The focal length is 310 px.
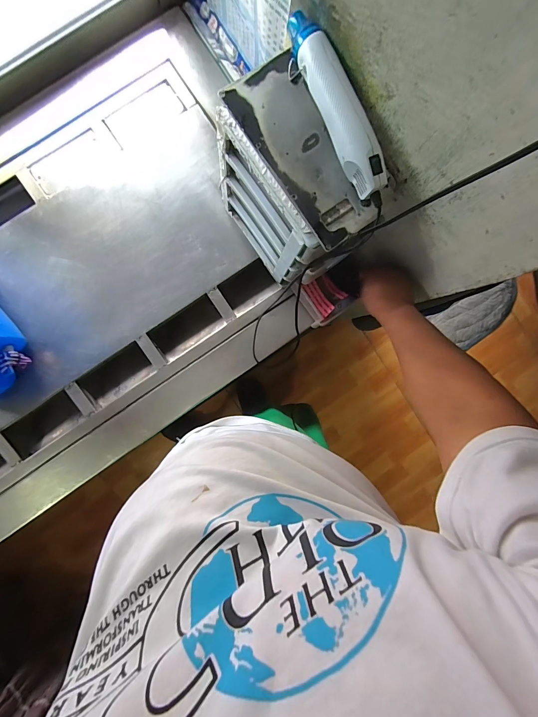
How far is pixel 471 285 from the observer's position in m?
0.420

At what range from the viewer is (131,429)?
63.4 cm

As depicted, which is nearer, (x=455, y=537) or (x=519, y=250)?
(x=455, y=537)

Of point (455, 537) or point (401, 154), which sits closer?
point (455, 537)

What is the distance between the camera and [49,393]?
2.048 feet

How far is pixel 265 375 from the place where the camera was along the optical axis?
121.5 centimetres

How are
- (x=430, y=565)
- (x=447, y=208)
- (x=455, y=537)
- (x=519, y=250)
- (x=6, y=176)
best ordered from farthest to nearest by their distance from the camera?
1. (x=6, y=176)
2. (x=447, y=208)
3. (x=519, y=250)
4. (x=455, y=537)
5. (x=430, y=565)

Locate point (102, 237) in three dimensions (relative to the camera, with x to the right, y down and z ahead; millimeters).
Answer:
(-328, -238, 612)

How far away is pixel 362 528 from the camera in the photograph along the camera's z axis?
215 millimetres

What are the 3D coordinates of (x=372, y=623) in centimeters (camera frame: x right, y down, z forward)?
(5.1, 13.1, 15.4)

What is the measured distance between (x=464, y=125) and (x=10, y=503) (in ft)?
3.051

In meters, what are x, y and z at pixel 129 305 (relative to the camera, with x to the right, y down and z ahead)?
(-0.278, -0.105, 0.618)

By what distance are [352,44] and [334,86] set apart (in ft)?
0.137

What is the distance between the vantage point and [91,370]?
0.628 metres

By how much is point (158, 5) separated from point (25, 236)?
0.506 m

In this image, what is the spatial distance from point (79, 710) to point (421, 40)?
577 millimetres

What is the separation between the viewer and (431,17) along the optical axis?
0.879 ft

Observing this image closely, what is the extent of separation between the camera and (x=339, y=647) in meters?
0.152

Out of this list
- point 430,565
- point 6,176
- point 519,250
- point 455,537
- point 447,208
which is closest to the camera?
point 430,565

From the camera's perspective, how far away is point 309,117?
39.7cm

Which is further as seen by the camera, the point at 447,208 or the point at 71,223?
the point at 71,223

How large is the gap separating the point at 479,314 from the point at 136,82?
1305 mm

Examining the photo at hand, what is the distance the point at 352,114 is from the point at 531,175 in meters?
0.198
